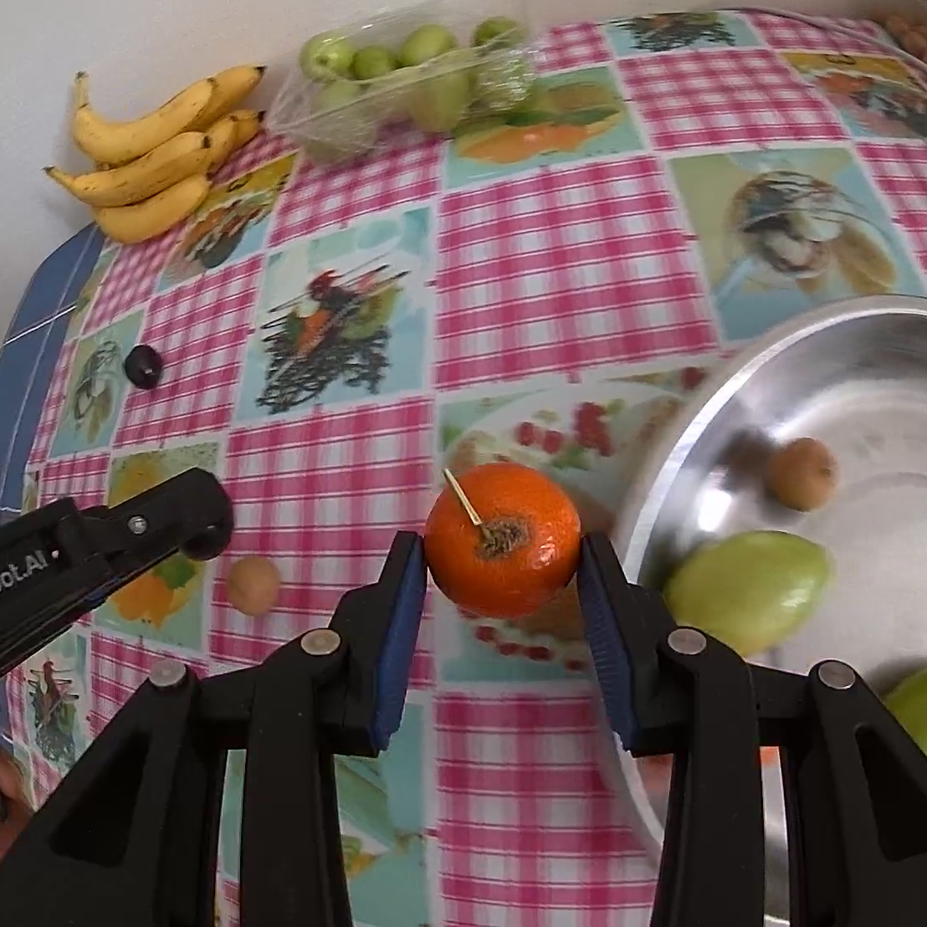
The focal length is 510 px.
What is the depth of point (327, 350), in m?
0.254
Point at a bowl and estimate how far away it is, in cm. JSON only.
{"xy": [868, 370], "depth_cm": 16.2}
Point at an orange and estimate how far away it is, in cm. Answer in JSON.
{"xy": [505, 565], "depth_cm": 10.5}
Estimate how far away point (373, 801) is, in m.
0.160
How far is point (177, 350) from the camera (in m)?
0.296
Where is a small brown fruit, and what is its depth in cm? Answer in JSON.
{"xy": [802, 472], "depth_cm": 14.9}
